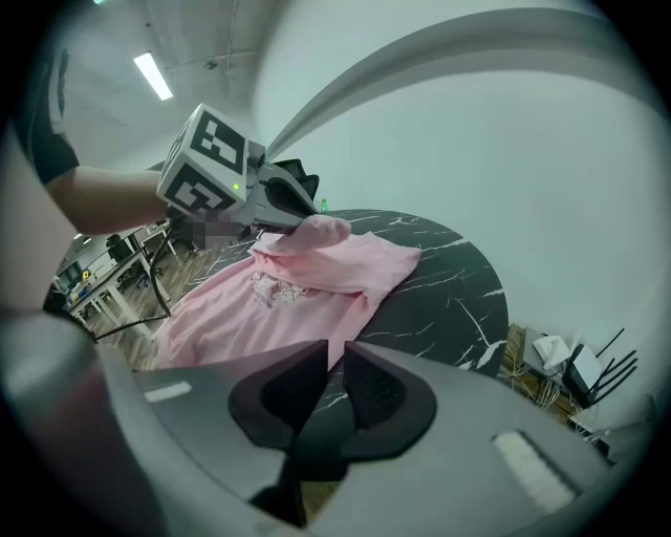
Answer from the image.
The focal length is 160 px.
Looking at the point at column 253, row 157 and the point at column 325, row 276, the camera sits closer to the point at column 253, row 157.
The scene depth at the point at column 324, row 331 is 19.4 cm.
Judging by eye, the point at column 436, row 298 is 22.6 cm from the camera.
